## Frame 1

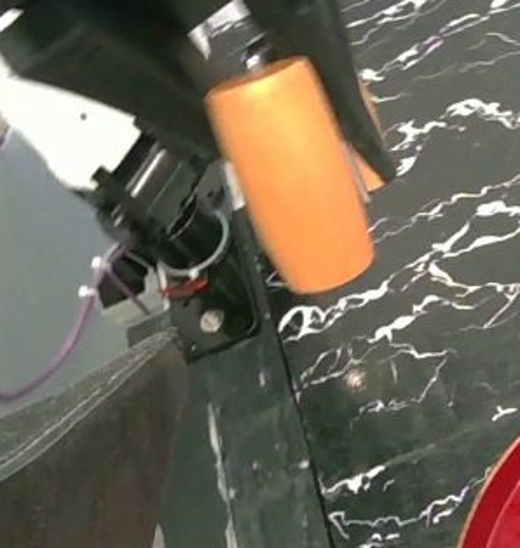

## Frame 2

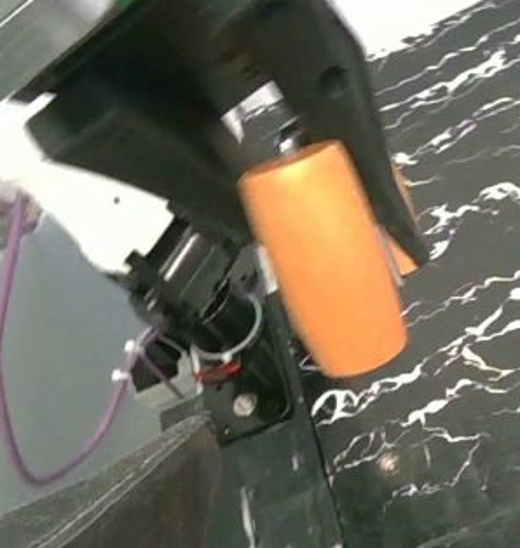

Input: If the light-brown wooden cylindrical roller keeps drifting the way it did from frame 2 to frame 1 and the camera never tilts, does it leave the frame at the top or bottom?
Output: top
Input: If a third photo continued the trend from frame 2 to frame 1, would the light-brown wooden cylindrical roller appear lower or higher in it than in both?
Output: higher
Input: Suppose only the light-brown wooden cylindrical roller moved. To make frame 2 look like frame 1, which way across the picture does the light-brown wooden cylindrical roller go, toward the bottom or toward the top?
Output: toward the top
